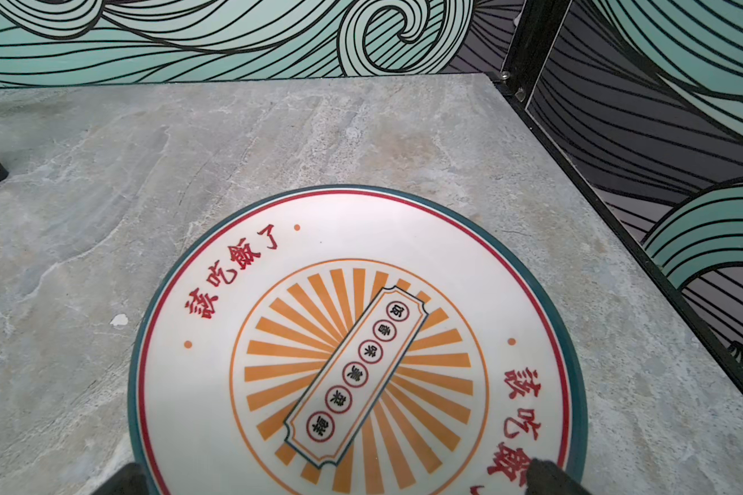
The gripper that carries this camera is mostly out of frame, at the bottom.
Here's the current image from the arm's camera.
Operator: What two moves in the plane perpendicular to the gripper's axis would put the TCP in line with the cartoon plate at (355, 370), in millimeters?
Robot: You'd move 12 millimeters right and 41 millimeters down.
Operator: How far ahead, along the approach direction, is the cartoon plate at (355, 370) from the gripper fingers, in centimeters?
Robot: 8.5 centimeters in the pointing direction.
